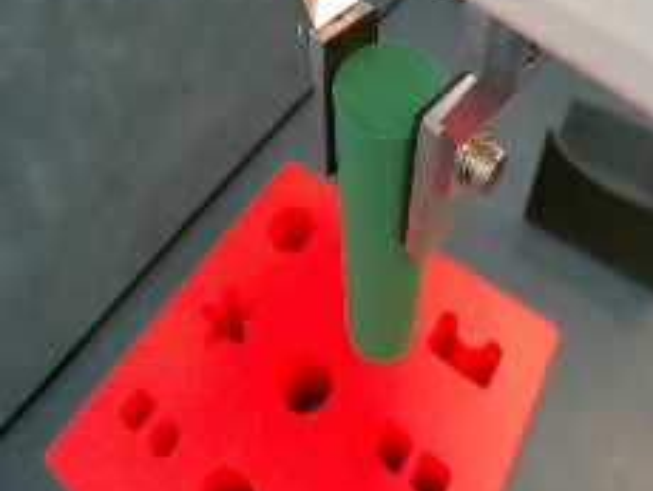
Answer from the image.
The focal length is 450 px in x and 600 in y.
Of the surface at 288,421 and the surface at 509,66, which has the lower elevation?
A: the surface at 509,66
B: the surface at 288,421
B
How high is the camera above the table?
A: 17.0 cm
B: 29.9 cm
B
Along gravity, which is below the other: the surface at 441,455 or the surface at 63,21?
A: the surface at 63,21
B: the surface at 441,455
B
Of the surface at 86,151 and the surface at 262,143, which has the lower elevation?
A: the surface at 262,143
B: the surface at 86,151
A
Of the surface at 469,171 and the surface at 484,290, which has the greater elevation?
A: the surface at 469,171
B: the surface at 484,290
A
